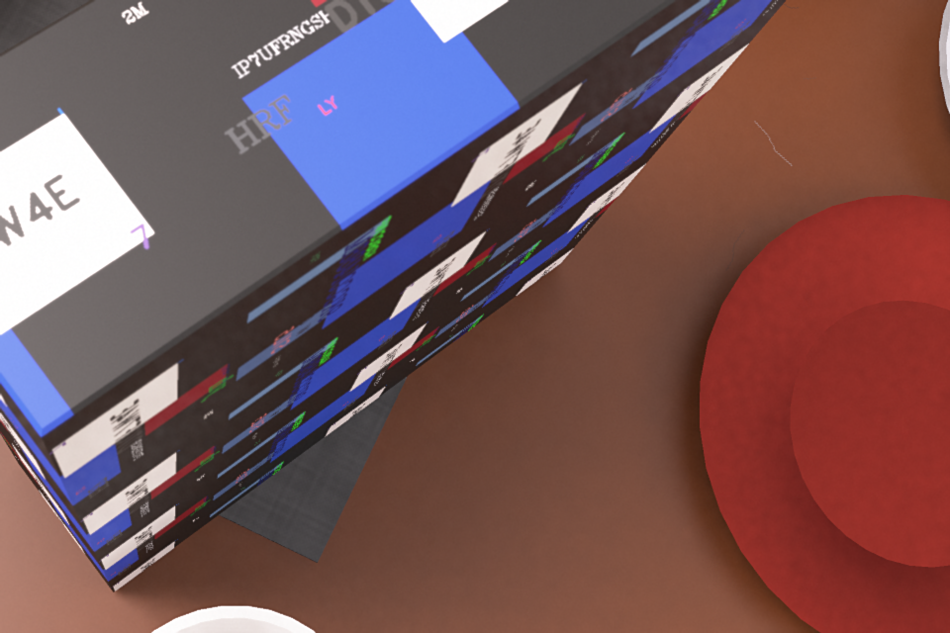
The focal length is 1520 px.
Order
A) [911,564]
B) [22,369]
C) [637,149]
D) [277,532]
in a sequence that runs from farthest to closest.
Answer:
[911,564], [277,532], [637,149], [22,369]

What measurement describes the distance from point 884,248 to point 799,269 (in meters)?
0.036

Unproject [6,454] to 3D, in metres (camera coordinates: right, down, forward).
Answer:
(-0.153, 0.045, 0.496)

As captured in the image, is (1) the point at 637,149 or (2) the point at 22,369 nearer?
(2) the point at 22,369

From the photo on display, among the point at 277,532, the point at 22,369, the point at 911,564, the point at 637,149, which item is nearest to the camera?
the point at 22,369

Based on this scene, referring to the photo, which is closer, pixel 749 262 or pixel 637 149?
pixel 637 149

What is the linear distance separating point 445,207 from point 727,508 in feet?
0.900

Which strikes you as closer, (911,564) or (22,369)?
(22,369)

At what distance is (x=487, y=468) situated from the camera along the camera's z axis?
0.526 meters

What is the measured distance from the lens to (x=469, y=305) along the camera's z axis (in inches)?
18.09

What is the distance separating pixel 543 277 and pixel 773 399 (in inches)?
3.65

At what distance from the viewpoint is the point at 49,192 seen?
226mm

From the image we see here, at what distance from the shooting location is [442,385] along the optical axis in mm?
530

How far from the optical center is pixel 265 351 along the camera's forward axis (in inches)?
11.18

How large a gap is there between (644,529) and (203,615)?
19.0 cm

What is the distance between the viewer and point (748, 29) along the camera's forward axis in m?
0.346

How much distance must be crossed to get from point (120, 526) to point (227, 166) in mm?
154

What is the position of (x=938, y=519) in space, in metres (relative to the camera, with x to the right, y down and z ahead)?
(0.167, 0.073, 0.548)

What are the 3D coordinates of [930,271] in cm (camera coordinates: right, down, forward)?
(17.0, -1.7, 56.7)

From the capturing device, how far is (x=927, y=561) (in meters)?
0.543

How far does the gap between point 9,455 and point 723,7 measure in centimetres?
30.2

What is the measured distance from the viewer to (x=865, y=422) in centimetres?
55.2

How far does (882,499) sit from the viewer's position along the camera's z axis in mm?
546
